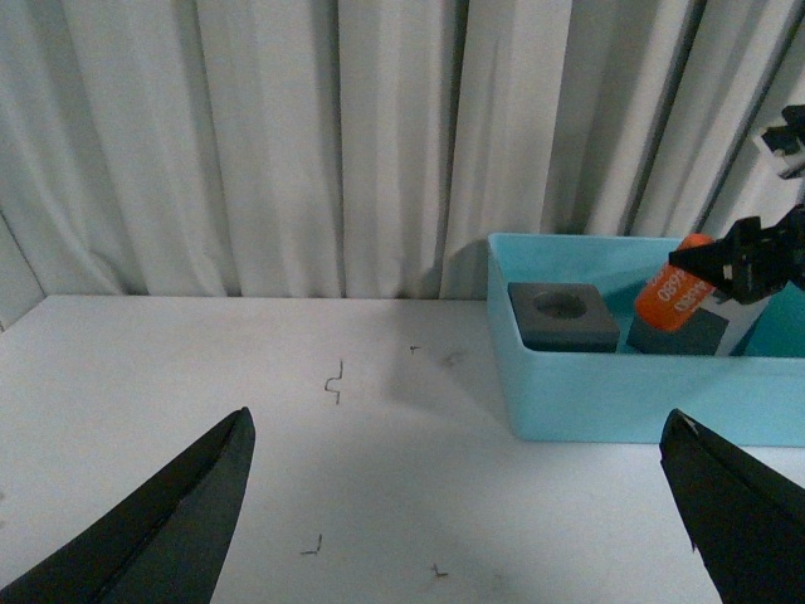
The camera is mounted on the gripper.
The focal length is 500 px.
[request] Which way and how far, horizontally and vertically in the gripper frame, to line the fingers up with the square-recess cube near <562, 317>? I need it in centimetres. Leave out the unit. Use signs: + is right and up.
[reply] [14.5, -17.7]
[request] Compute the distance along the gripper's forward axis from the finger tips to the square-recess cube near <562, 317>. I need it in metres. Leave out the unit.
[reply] 0.333
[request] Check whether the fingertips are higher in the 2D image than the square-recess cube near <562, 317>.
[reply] no
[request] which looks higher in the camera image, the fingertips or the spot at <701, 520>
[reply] the fingertips
